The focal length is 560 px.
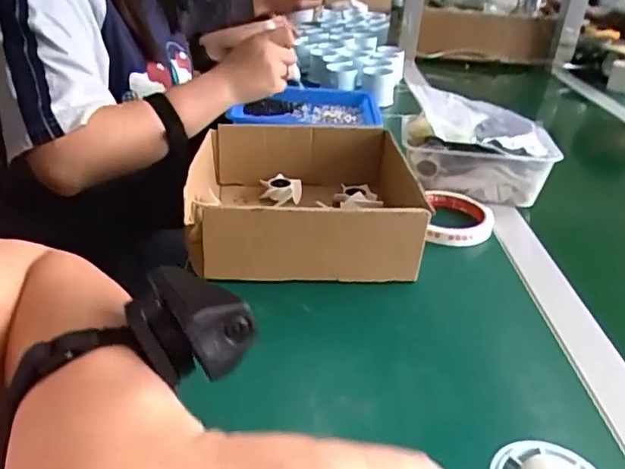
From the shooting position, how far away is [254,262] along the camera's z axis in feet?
1.544

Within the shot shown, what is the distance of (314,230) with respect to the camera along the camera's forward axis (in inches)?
17.36

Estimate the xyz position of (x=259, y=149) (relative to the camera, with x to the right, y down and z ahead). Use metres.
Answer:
(-0.056, -0.090, 0.597)

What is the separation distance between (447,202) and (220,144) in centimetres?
25.1

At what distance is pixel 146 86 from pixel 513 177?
457 mm

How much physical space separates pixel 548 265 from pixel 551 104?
0.688 meters

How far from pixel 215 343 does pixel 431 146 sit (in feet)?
1.402

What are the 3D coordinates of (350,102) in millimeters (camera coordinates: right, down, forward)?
(61, -214, 911)

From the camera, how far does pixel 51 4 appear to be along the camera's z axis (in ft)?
1.938

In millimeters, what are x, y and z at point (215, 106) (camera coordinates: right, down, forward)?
(-120, -158, 699)

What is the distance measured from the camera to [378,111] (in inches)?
36.09

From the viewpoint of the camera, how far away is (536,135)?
0.632 metres

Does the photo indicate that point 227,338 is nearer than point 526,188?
Yes

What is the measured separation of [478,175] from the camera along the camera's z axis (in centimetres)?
61.7

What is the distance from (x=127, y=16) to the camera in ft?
2.242

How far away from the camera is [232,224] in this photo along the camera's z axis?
1.439 feet

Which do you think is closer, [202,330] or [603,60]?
[202,330]

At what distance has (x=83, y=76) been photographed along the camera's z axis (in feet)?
1.977

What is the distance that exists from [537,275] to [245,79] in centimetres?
41.1

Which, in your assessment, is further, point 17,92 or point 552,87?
point 552,87

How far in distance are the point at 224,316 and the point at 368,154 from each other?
43.4 cm

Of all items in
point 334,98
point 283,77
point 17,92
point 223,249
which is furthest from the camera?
point 334,98

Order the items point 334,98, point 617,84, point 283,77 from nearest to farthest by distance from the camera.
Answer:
point 283,77
point 334,98
point 617,84
